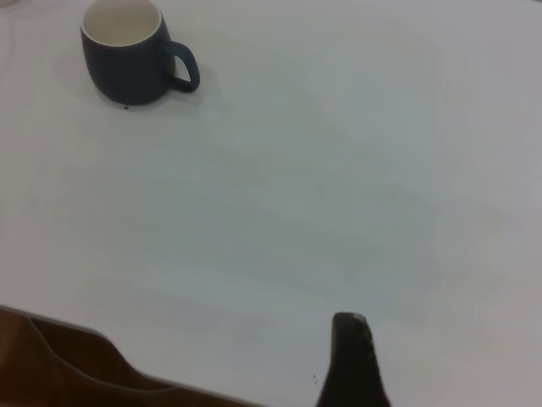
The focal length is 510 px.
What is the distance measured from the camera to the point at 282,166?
0.55 m

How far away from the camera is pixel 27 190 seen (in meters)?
0.52

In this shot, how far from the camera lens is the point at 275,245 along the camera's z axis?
0.50 meters

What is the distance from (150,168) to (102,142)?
62 millimetres

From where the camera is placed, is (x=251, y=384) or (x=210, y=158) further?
(x=210, y=158)

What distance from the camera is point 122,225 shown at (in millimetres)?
504

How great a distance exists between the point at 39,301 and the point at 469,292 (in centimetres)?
39.3

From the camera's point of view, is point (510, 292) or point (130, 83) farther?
point (130, 83)

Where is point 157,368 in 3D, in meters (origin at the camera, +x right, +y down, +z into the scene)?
(-0.092, 0.137, 0.441)

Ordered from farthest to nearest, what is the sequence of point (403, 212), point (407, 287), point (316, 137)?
point (316, 137) → point (403, 212) → point (407, 287)

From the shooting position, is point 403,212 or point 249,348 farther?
point 403,212

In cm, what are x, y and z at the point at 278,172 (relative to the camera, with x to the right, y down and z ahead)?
(1.2, -3.7, 54.1)

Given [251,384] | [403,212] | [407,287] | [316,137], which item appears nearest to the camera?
[251,384]

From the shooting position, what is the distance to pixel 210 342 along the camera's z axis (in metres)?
0.45

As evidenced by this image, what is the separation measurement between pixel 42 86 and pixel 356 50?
0.37 m

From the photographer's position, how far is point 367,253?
1.642 ft

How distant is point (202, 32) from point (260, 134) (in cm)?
16.7

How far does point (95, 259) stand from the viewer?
1.593 feet

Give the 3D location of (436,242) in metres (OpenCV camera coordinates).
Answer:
(0.167, 0.034, 0.509)

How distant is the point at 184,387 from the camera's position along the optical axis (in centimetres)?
43.5

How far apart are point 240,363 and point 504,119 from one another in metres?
0.40

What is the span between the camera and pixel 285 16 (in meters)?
0.65

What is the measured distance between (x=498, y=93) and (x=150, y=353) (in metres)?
0.48
